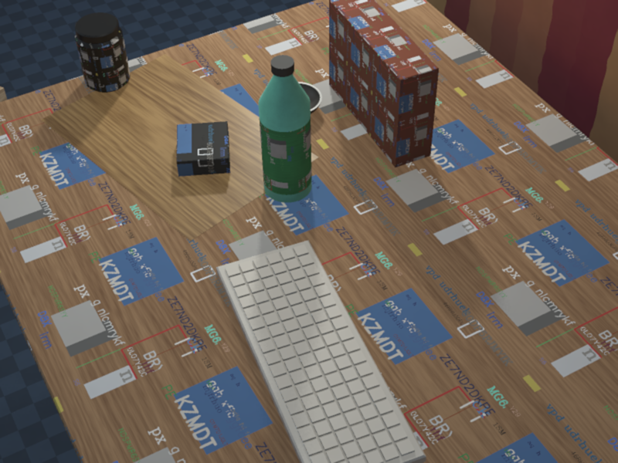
Hey, which is nearer the camera, the box @ (202, 149) or the keyboard @ (316, 361)?
the keyboard

Guess how far the bottle @ (285, 134) is from the lens.
1.30 m

Figure out whether the spot at pixel (309, 320) or the spot at pixel (531, 155) is nearer the camera.
the spot at pixel (309, 320)

Tell me the distance from the camera to the spot at pixel (138, 15).
3.04 m

Judge whether the spot at pixel (442, 65) lies more than 2.4 m away from the camera.
no

Could you estimate how far the spot at pixel (422, 461) is from the camera?
1.09 m

